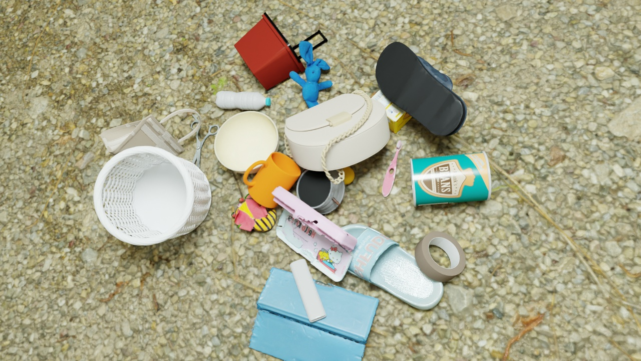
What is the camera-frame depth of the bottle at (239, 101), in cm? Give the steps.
Edges: (215, 99), (270, 102)
True size across the line of sight ≈ 13.6 cm
Size in the image = √((270 - 215)² + (102 - 99)²) = 55 px
Focal length ≈ 460 px
Distance = focal length × true size / size in the image = 460 × 13.6 / 55 = 113.7 cm
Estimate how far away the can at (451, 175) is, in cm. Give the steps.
Edges: (411, 182), (490, 175)
True size across the line of sight ≈ 16.0 cm
Size in the image = √((490 - 411)² + (182 - 175)²) = 79 px
Distance = focal length × true size / size in the image = 460 × 16.0 / 79 = 93.2 cm
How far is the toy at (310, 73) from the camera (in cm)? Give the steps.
Edges: (300, 41), (327, 88)
True size across the line of sight ≈ 13.0 cm
Size in the image = √((327 - 300)² + (88 - 41)²) = 54 px
Distance = focal length × true size / size in the image = 460 × 13.0 / 54 = 110.7 cm
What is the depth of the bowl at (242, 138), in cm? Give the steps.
Edges: (214, 142), (278, 142)
True size across the line of sight ≈ 14.8 cm
Size in the image = 278 - 214 = 64 px
Distance = focal length × true size / size in the image = 460 × 14.8 / 64 = 106.4 cm
